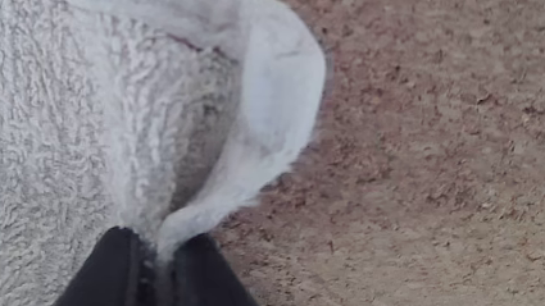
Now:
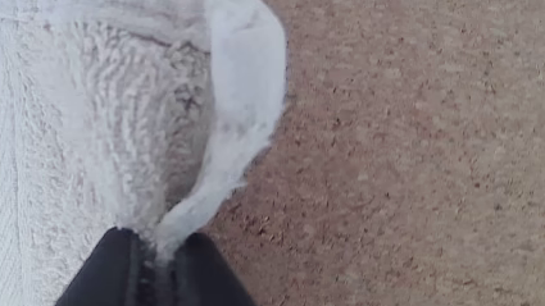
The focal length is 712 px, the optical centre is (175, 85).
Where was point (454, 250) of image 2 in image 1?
[460, 57]
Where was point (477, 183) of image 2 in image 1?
out of view
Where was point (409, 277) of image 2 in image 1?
[397, 102]
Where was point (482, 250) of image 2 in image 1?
[501, 55]
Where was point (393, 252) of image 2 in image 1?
[368, 65]
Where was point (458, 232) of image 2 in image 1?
[463, 29]
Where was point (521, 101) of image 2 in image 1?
out of view
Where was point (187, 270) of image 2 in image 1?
on the gripper
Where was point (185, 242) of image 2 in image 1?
on the gripper
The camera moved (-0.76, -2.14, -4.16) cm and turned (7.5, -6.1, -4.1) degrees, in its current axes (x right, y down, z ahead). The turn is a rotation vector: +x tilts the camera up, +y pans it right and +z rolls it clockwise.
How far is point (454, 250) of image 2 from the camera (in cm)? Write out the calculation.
Match in image 1: (460, 57)
Lens distortion: too large to triangulate
Depth by eye ≈ 12.3 cm
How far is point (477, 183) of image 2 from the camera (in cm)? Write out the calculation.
Match in image 1: out of view, so can't triangulate
Depth by eye ≈ 12.0 cm
